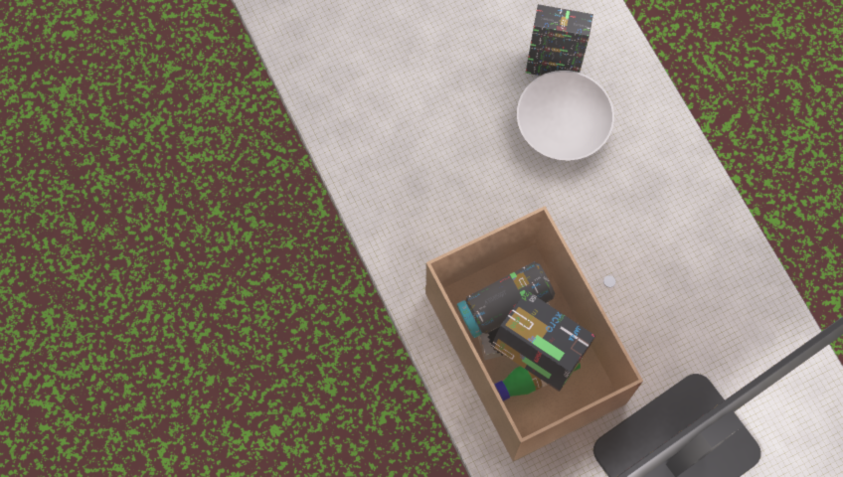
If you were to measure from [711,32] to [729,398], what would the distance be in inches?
73.97

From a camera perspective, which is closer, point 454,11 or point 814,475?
point 814,475

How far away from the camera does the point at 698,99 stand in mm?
3330

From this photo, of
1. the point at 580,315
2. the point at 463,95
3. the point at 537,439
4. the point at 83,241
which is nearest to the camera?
the point at 537,439

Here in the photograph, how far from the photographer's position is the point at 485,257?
2148 millimetres

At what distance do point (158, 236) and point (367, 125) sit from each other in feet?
3.57

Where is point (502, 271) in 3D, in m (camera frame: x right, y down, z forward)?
(0.130, 0.054, 2.200)

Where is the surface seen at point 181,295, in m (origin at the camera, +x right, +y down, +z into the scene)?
(-0.556, 0.132, 3.170)

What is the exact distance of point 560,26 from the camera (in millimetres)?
2150

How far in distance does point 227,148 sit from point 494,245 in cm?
133.0

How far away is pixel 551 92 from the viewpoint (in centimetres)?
228.5

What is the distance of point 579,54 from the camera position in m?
2.21

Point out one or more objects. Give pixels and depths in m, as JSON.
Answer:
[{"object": "box", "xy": [543, 340], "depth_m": 1.966}, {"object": "bowl", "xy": [565, 115], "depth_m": 2.285}]

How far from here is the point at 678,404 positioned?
2.13 m

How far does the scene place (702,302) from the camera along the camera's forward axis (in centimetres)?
218.9

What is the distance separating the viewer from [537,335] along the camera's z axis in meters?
1.97

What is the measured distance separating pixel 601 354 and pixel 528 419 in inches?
6.02

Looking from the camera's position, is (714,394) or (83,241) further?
(83,241)
